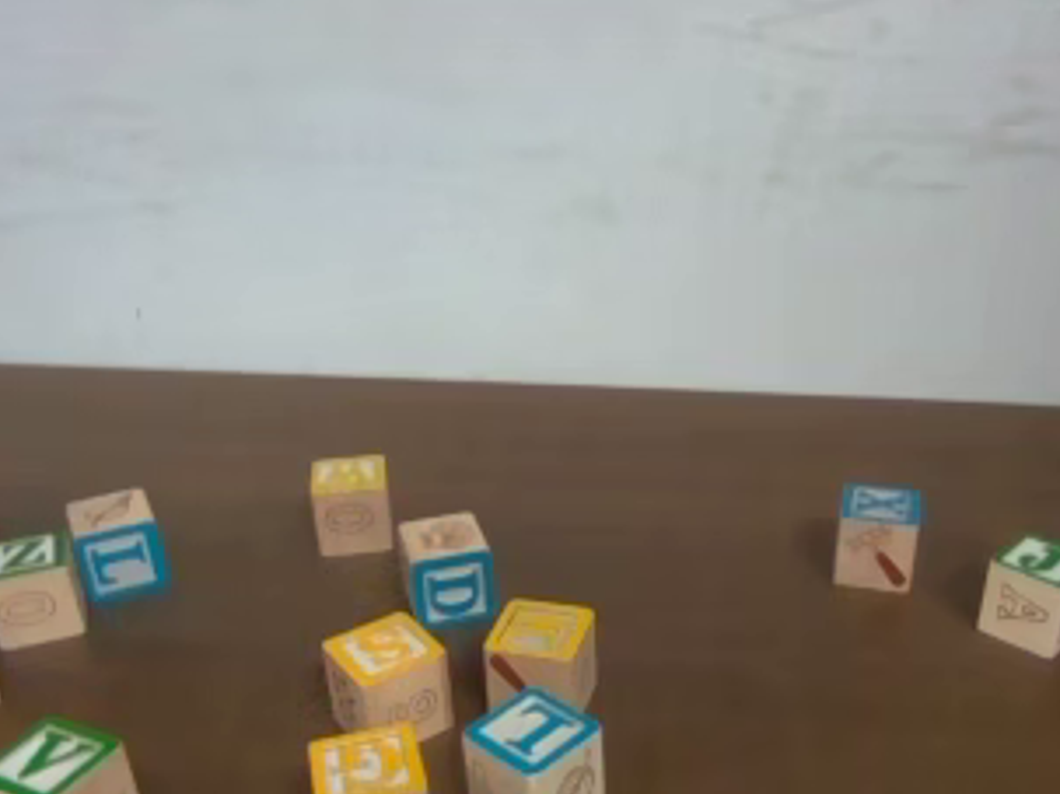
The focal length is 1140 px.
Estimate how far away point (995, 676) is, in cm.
40.8
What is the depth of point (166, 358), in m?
0.657
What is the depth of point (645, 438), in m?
0.579
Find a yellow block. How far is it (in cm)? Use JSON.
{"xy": [365, 764], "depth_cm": 32.1}
